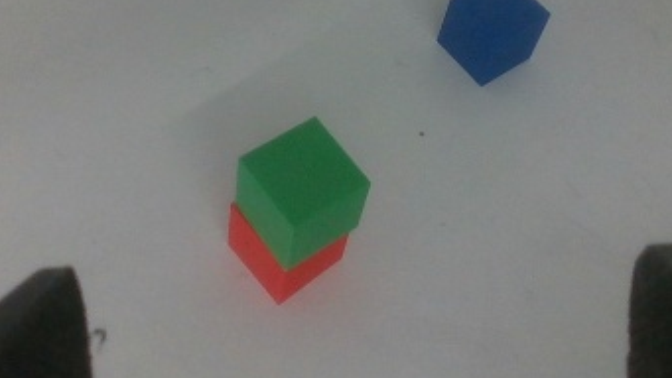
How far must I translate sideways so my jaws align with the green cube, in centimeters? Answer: 2.0 centimetres to the left
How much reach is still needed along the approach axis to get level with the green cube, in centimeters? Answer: 30.2 centimetres
